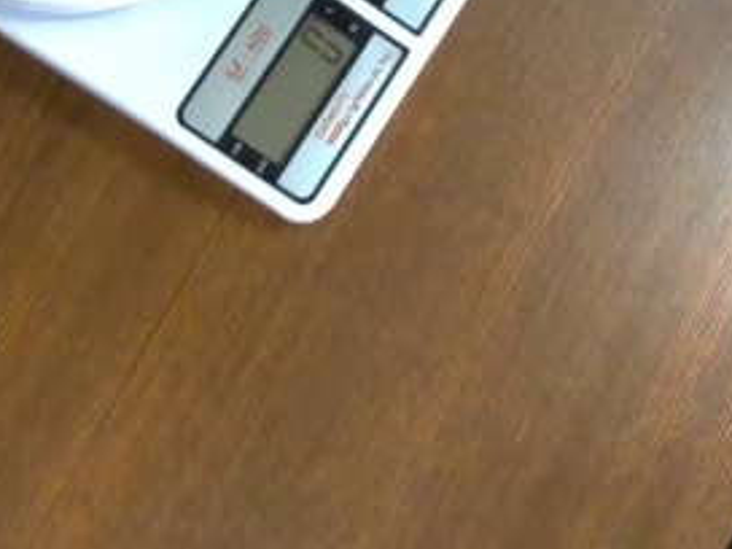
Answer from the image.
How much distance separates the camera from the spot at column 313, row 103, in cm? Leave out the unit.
30.4
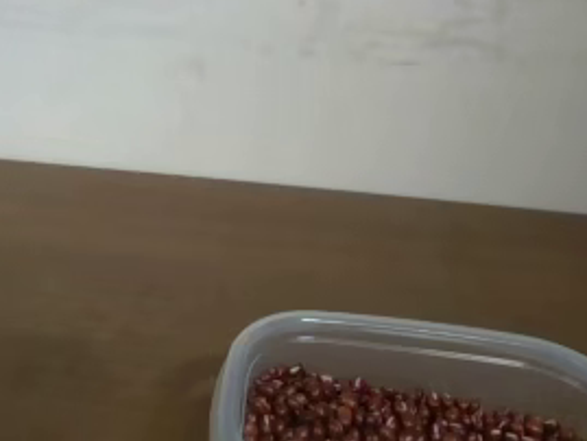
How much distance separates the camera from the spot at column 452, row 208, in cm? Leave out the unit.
62.8
